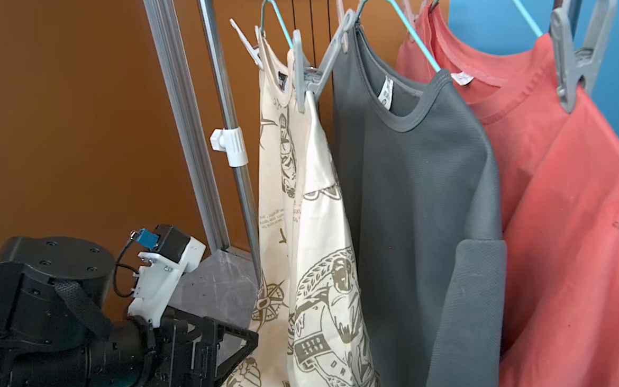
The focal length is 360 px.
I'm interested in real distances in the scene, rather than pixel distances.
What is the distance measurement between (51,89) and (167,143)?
0.243m

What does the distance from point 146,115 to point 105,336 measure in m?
0.639

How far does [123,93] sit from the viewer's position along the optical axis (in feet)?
2.669

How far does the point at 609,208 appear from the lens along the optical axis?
0.162 metres

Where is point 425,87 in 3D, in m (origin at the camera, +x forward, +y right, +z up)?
(0.249, 0.083, 0.070)

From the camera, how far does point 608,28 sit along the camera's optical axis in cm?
17.3

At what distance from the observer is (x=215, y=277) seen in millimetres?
930

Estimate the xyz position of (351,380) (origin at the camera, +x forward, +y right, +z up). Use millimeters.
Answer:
(312, 39, -159)

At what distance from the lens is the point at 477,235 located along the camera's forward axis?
20.2 centimetres

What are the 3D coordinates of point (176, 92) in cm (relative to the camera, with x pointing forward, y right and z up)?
(89.6, -30.2, 21.6)

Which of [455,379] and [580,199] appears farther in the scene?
[455,379]

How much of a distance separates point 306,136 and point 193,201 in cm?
75.5

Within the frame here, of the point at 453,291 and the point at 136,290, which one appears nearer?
the point at 453,291

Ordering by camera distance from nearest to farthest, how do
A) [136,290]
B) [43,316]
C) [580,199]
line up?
[580,199]
[43,316]
[136,290]

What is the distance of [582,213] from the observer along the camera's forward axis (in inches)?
6.92

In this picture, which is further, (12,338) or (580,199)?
(12,338)

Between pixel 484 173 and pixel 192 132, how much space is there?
83.9 centimetres

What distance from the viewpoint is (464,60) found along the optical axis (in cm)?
32.2

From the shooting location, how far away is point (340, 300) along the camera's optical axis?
29.8cm

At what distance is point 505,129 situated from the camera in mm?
250

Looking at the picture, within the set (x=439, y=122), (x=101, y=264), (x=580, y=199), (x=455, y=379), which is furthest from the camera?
(x=101, y=264)

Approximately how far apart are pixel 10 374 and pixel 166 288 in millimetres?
123

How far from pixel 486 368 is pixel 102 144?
81.5cm
